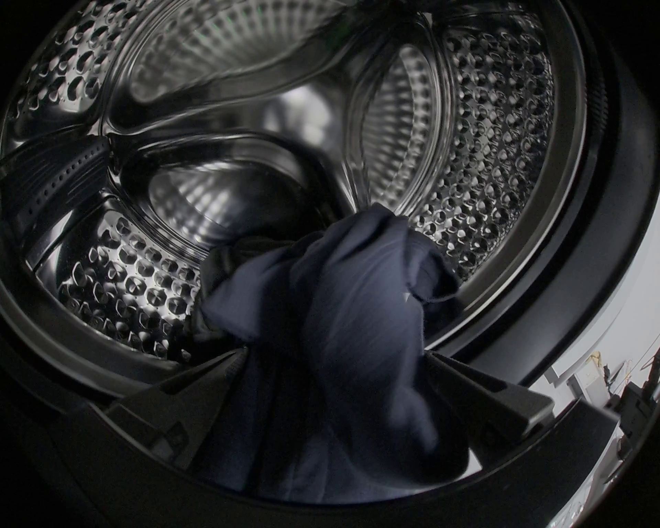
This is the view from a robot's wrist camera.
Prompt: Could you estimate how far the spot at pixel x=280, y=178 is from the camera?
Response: 20.3 cm

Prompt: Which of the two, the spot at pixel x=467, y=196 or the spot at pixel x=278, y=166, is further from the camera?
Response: the spot at pixel x=467, y=196

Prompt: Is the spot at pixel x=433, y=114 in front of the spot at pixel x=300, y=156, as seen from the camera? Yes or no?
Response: no

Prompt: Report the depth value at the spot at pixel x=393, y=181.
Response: 28.8 cm

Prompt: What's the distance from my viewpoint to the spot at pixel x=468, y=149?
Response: 21.3 cm

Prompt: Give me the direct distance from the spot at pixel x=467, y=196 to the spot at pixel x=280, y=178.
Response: 28.0 cm

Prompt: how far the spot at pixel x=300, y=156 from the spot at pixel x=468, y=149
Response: 26.9 cm

